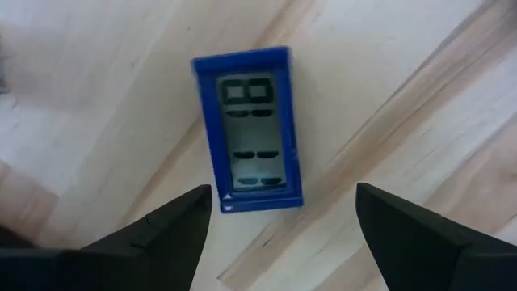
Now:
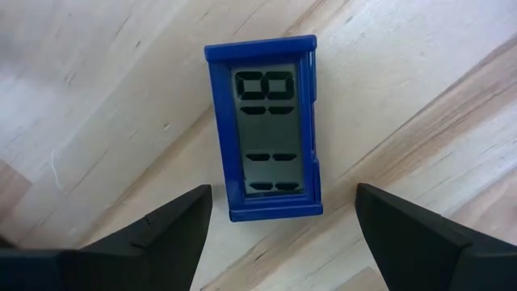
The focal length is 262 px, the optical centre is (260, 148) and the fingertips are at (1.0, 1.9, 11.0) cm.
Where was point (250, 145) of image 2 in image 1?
[236, 144]
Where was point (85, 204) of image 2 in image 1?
[106, 209]
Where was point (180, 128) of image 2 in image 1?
[178, 135]
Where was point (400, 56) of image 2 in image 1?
[369, 42]
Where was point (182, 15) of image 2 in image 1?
[167, 33]
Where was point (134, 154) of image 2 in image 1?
[142, 161]
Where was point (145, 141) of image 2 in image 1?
[150, 148]
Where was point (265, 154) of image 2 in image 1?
[250, 152]
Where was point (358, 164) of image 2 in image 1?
[344, 149]
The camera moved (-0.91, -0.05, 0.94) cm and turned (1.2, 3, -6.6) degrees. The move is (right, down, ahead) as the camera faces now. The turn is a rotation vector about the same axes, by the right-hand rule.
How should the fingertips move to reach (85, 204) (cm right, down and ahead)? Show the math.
Match in image 1: (106, 209)
Lens distortion: small
With the camera's turn undone = (106, 209) rotated by (-1.2, -3, 6.6) degrees = (80, 197)
Parallax in y = 197 - 204 = -7 px, too small to triangulate
Depth by eye ≈ 11.3 cm
Right of the camera ≈ -7.7 cm
Down from the camera ≈ 2.5 cm
From the fingertips = (right, down, depth) - fingertips = (-7.7, 2.5, 11.3) - (1.0, 1.9, 11.0) = (-8.7, 0.6, 0.3) cm
If I closed now, would that point be between the fingertips? no
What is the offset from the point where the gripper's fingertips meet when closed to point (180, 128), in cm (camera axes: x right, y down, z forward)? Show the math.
Match in image 1: (178, 135)
Lens distortion: small
With the camera's turn undone = (178, 135) rotated by (-1.2, -3, 6.6) degrees = (165, 130)
Parallax in x = 165 - 180 = -15 px
Pixels from centre = 165 - 260 = -95 px
Depth = (focal length × move right - pixels from centre × move ahead) / parallax = (262 × (-0.91) - (-95) × 0.94) / (-15) = (-238.42 - (-89.3)) / (-15) = -149.12 / (-15) = 9.9 cm
Right of the camera = (x - centre x) × depth / focal length = (180 - 260) × 9.9 / 262 = -3.0 cm
Down from the camera = (y - centre y) × depth / focal length = (128 - 148) × 9.9 / 262 = -0.8 cm
From the fingertips = (right, down, depth) - fingertips = (-3.0, -0.8, 9.9) - (1.0, 1.9, 11.0) = (-4.0, -2.7, -1.1) cm
If I closed now, would that point be between the fingertips? no
